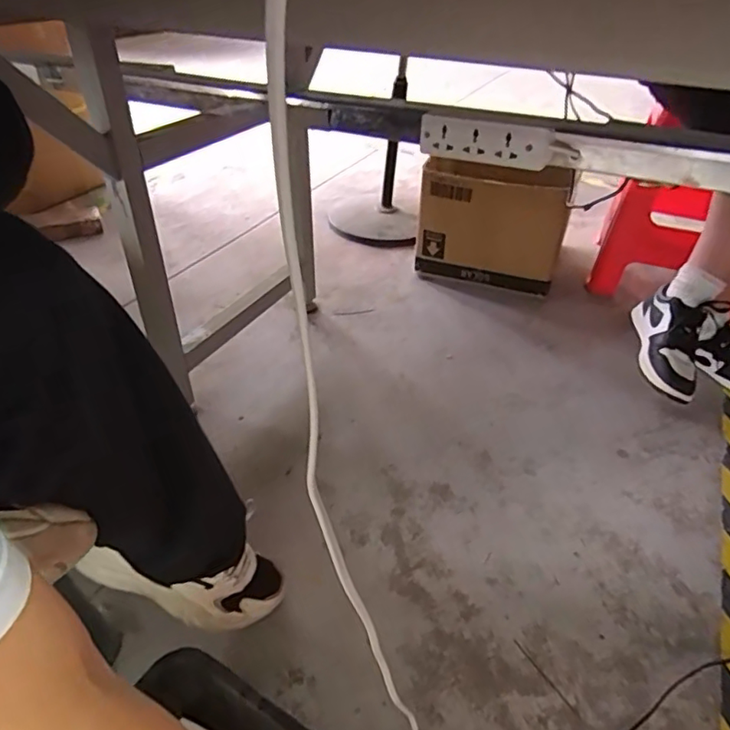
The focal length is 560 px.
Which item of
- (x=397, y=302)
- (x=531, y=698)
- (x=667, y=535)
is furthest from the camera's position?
(x=397, y=302)

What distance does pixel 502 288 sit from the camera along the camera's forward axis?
4.764 ft

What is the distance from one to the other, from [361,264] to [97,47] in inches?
38.14

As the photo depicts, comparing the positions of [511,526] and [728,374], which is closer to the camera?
[511,526]

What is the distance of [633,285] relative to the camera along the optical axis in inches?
58.56

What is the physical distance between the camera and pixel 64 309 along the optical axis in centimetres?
29.3

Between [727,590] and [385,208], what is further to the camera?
[385,208]

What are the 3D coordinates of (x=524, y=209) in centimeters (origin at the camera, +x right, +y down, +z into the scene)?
(38.2, -37.3, 133.8)

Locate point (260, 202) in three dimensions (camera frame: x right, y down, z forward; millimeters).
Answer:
(-335, -522, 1785)

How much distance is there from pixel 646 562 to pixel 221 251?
129.9cm

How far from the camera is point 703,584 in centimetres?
78.8

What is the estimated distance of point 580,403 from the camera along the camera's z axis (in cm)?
111.9

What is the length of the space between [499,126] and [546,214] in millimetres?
719

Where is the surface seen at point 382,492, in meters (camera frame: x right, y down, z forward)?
(0.029, 0.210, 0.918)

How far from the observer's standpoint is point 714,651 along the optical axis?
0.707 meters

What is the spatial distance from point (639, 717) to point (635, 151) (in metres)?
0.665

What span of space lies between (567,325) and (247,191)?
122.5 centimetres

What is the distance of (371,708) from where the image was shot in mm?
656

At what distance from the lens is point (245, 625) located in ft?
2.362

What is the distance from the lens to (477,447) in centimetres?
101.6

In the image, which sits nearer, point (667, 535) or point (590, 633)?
point (590, 633)

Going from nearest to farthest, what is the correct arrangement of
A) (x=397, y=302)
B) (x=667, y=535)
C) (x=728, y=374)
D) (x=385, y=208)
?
(x=667, y=535)
(x=728, y=374)
(x=397, y=302)
(x=385, y=208)

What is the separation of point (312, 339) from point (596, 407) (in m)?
0.620
